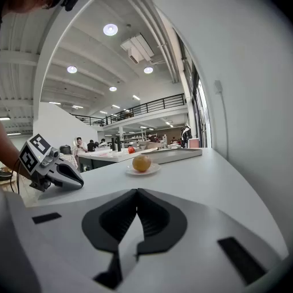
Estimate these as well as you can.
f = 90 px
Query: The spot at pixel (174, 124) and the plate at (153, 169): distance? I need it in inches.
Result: 288.0in
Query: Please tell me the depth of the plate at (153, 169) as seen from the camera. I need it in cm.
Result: 33.2cm
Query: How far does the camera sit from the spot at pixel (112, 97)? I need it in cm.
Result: 585.9cm
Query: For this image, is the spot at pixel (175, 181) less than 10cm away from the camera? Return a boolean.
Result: false
